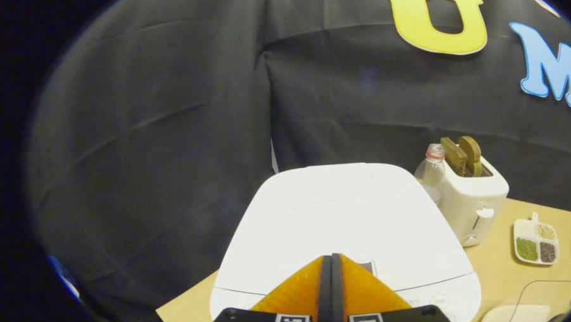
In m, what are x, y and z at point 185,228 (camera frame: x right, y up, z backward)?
(-0.408, -0.285, -0.686)

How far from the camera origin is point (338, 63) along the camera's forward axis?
63.0 cm

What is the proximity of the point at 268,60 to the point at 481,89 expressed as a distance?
818 millimetres

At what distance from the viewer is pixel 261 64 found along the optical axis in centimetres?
77.8

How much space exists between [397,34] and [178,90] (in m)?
0.74

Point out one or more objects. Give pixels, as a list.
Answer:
- rice cooker (342, 224)

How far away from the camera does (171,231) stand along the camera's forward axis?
0.64 m

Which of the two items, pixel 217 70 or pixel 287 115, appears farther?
pixel 287 115

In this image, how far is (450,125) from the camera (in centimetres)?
47.5

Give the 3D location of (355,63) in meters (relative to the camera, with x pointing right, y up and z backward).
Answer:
(0.220, 0.384, -0.594)

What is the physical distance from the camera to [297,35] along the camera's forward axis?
26.30 inches

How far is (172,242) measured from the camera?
649 mm

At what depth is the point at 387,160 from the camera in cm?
67.6

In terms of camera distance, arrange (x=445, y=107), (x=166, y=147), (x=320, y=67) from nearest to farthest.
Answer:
(x=445, y=107) < (x=166, y=147) < (x=320, y=67)

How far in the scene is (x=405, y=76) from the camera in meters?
0.51

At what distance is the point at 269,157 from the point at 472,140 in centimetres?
78.4

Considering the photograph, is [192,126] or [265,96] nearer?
[192,126]

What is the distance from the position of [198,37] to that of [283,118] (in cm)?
55.2
